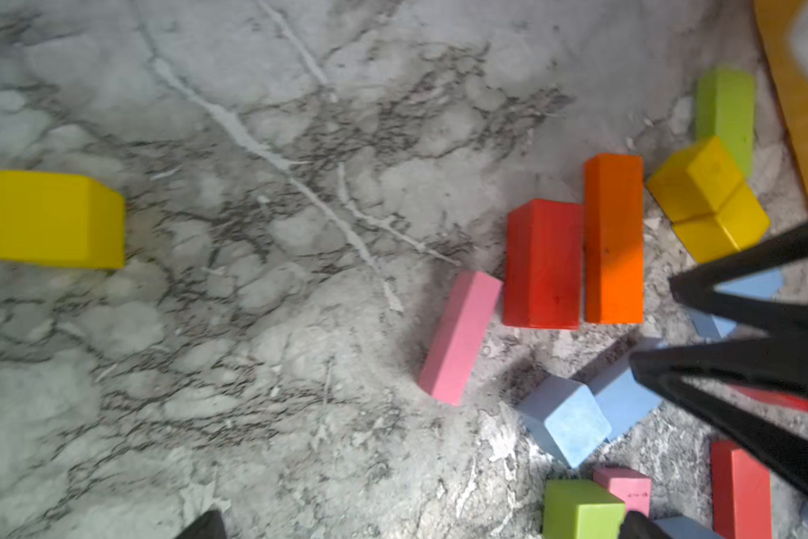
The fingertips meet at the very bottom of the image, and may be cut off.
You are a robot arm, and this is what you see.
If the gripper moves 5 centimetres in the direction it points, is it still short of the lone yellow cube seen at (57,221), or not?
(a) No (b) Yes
(b) Yes
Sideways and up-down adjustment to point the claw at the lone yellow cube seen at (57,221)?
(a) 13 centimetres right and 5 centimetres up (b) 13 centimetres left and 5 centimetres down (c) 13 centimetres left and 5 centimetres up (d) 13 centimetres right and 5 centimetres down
(c) 13 centimetres left and 5 centimetres up
